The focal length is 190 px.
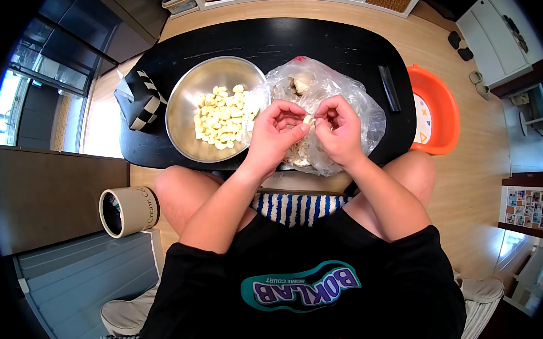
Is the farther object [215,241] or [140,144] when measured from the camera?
[140,144]

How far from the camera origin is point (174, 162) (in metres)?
0.463

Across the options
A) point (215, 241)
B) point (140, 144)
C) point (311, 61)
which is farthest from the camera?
point (140, 144)

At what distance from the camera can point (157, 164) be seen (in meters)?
0.479

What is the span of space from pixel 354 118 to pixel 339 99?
0.036 metres

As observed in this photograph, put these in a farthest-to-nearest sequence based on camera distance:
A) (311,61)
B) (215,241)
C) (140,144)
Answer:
(140,144), (311,61), (215,241)

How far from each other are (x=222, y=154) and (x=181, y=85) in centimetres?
20.4

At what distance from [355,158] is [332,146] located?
46mm

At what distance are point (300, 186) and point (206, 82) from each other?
60.2 cm

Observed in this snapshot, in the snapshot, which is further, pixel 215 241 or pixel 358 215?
pixel 358 215

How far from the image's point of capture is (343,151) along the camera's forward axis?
0.879 ft

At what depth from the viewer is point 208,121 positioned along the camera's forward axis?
1.451 ft

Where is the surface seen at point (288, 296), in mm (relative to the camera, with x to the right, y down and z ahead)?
(23, 185, 230)

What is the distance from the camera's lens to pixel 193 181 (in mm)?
376

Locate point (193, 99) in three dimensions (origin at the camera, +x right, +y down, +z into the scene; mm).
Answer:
(-200, -178, 428)

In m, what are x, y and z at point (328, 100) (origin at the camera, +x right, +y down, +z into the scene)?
(0.080, -0.098, 0.248)

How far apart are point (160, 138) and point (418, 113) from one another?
0.977 meters

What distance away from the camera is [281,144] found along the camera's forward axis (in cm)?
27.7

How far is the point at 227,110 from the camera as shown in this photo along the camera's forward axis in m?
0.437

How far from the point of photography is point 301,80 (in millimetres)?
394

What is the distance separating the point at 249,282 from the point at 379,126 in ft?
1.288

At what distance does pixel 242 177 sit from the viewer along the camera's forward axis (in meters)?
0.294
